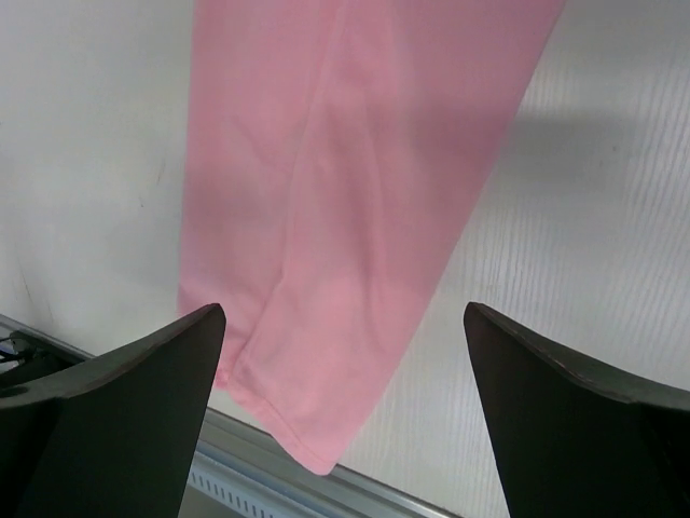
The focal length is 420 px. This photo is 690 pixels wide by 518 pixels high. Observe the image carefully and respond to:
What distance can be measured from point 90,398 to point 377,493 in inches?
12.82

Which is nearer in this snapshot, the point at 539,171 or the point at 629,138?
the point at 629,138

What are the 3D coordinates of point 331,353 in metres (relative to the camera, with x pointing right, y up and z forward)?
(-0.011, -0.066, 0.316)

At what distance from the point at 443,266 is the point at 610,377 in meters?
0.170

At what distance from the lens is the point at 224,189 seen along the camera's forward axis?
1.023ft

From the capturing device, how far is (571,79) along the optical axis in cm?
19.2

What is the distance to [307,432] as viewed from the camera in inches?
14.21

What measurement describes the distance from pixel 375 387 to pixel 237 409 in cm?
16.2

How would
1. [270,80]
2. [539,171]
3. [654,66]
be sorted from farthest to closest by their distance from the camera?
1. [270,80]
2. [539,171]
3. [654,66]

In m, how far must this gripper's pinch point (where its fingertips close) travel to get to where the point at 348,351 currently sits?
0.165

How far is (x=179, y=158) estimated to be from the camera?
32.5cm

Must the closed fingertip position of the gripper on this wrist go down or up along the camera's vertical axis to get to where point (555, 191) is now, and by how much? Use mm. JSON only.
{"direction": "up", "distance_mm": 54}

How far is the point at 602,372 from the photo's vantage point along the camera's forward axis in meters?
0.085

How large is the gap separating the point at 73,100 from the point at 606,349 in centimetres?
44.3

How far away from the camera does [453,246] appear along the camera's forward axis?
0.801 ft

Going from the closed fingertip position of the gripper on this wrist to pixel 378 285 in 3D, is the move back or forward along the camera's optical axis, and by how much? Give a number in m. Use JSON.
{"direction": "forward", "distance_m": 0.126}

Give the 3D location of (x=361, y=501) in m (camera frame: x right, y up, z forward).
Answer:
(0.013, -0.202, 0.357)

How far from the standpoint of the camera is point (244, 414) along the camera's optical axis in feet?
1.303

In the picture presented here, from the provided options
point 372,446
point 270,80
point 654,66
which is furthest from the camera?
point 372,446

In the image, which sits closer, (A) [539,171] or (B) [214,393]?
(A) [539,171]

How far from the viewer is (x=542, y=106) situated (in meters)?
0.201

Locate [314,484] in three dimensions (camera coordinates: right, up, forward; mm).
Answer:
(-29, -199, 379)

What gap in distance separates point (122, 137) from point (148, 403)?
321 millimetres

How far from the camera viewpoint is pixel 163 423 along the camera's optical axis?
102 millimetres

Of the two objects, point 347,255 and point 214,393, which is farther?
point 214,393

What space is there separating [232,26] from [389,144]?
128mm

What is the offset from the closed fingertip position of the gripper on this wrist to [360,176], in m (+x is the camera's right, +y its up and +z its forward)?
(0.010, 0.071, 0.106)
